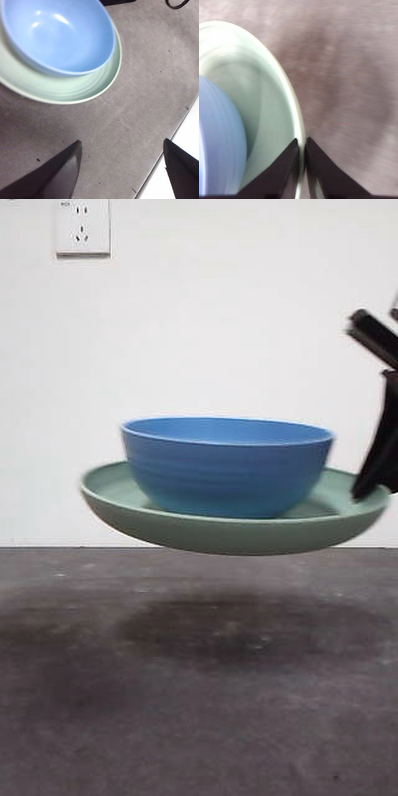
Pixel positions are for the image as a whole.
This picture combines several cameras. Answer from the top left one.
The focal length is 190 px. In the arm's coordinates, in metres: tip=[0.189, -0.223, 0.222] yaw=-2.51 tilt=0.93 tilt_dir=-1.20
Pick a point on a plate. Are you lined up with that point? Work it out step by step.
Plate: pixel (62, 88)
Where the gripper would land if it went straight down: (81, 182)
Offset right in the image ~ -0.050 m
Offset up in the image ~ 0.131 m
Image right, in the arm's axes = (cos(yaw), sin(yaw)) = (cos(-2.51), sin(-2.51)) = (-0.807, -0.590)
Image up, in the arm's axes = (-sin(yaw), cos(yaw)) = (0.590, -0.807)
Move = offset right * image right + offset up * image up = -0.050 * (-0.807, -0.590) + 0.131 * (0.590, -0.807) = (0.118, -0.076) m
Goal = tip + move = (0.189, -0.223) + (0.118, -0.076) = (0.307, -0.299) m
Distance to move = sqrt(0.118**2 + (-0.076)**2) = 0.140 m
Lined up (within 0.02 m)? 0.140 >= 0.02, so no
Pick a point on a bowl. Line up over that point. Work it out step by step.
Bowl: pixel (58, 35)
Where the gripper would land if it went straight down: (81, 182)
Offset right in the image ~ -0.071 m
Offset up in the image ~ 0.221 m
Image right, in the arm's axes = (cos(yaw), sin(yaw)) = (cos(-2.51), sin(-2.51)) = (-0.807, -0.590)
Image up, in the arm's axes = (-sin(yaw), cos(yaw)) = (0.590, -0.807)
Move = offset right * image right + offset up * image up = -0.071 * (-0.807, -0.590) + 0.221 * (0.590, -0.807) = (0.188, -0.136) m
Goal = tip + move = (0.189, -0.223) + (0.188, -0.136) = (0.377, -0.359) m
Distance to move = sqrt(0.188**2 + (-0.136)**2) = 0.232 m
Lined up before the move (within 0.02 m)? 0.232 >= 0.02, so no
